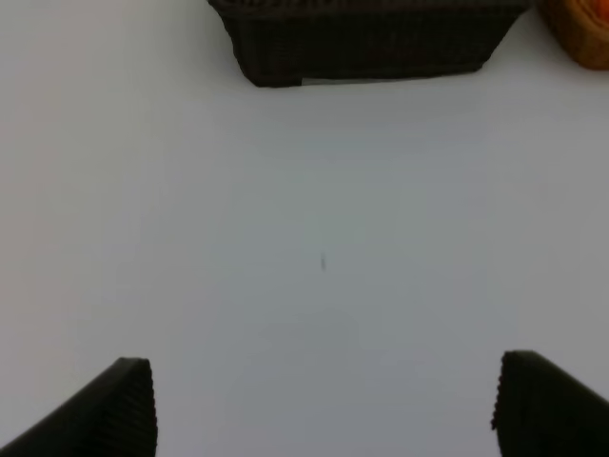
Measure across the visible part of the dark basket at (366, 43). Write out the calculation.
Physical span: about 24.4 cm
Edge pixels: (232, 43), (498, 43)
Apparent span = 498 - 232 = 266 px
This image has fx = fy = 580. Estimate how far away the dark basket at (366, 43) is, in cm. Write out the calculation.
Distance from the camera = focal length * physical span / apparent span = 580 * 24.4 / 266 = 53.2 cm
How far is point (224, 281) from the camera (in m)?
0.436
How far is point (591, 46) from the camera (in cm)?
57.4
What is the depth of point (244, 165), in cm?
50.3
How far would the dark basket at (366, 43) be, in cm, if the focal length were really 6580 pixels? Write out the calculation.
Distance from the camera = focal length * physical span / apparent span = 6580 * 24.4 / 266 = 603.6 cm
